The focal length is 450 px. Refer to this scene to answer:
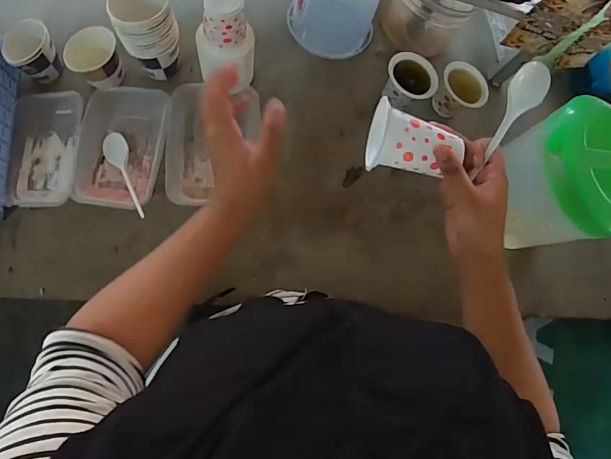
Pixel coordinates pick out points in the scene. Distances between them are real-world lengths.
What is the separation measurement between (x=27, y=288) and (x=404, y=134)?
52.7 centimetres

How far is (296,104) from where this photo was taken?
641 mm

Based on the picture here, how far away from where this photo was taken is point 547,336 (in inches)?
39.83

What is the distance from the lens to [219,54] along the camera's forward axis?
523mm

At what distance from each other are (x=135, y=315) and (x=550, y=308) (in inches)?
25.40

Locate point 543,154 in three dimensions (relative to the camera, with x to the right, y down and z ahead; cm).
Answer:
(26.2, -9.0, 43.4)

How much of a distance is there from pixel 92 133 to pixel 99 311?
300mm

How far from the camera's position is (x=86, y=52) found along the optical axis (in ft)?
1.683

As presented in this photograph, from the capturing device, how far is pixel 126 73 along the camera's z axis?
1.975ft

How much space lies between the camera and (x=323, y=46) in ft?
2.091

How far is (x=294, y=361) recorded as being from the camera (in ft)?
0.767

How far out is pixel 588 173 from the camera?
39.7cm

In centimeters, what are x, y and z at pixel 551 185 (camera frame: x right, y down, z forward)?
(27.1, -5.8, 43.2)

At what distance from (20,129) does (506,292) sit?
66.5cm

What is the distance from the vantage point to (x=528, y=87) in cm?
37.3

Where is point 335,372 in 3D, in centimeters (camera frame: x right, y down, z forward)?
(1.8, 7.6, 23.3)
